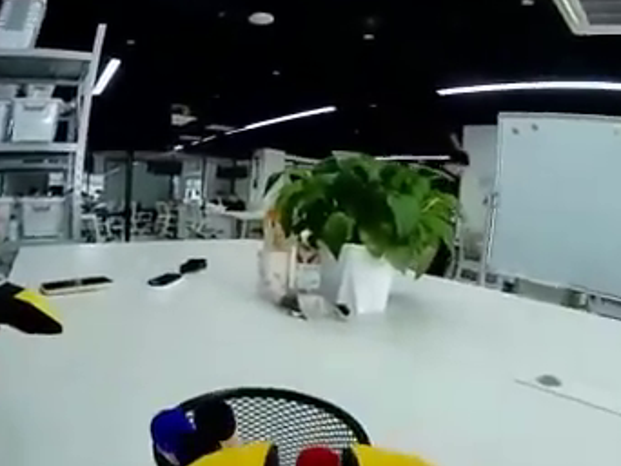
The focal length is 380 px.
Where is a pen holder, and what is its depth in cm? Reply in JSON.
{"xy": [289, 419], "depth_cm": 18.2}
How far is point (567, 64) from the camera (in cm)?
250.1
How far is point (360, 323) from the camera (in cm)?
66.4
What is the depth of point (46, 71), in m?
1.926
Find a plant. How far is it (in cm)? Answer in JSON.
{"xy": [385, 207], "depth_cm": 62.0}
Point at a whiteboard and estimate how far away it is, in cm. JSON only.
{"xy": [591, 189], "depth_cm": 95.9}
